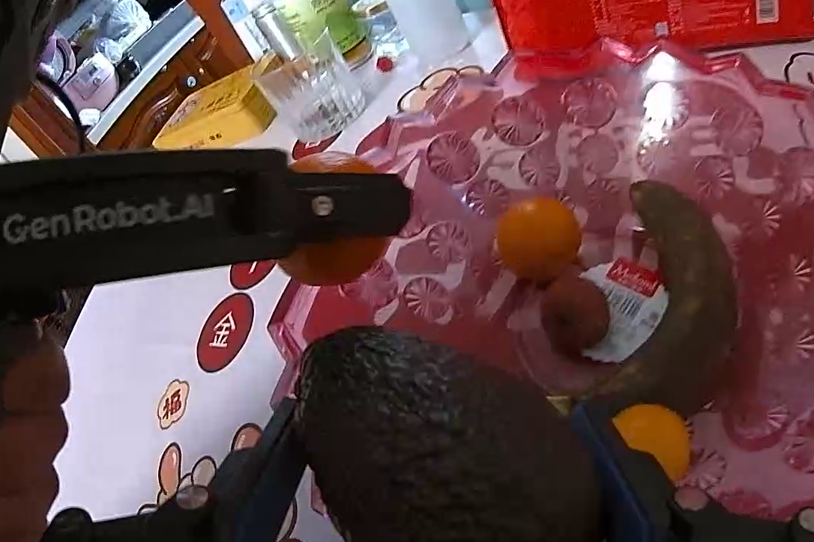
Q1. how wide would u say the brownish round fruit near <579, 315> is
Answer in inches. Digits only.
A1. 1.2

Q2. Please estimate how far the brownish round fruit near <579, 315> lies from the dark avocado near <446, 480>. Answer in inches. Digits only.
A2. 5.1

